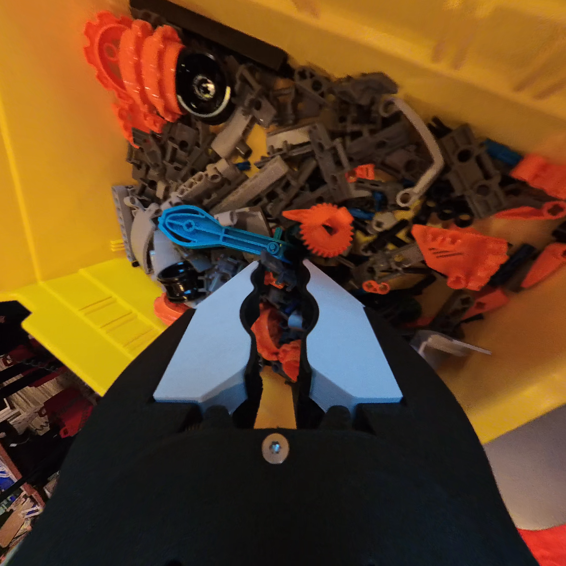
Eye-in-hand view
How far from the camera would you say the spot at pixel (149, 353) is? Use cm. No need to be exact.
8 cm

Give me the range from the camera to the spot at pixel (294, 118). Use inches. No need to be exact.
5 in

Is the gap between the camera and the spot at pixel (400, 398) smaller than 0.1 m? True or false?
True

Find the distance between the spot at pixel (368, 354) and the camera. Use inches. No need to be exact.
3 in

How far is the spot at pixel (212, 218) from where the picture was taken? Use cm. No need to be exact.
14 cm

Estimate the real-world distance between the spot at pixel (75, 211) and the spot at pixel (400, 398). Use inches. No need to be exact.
9 in

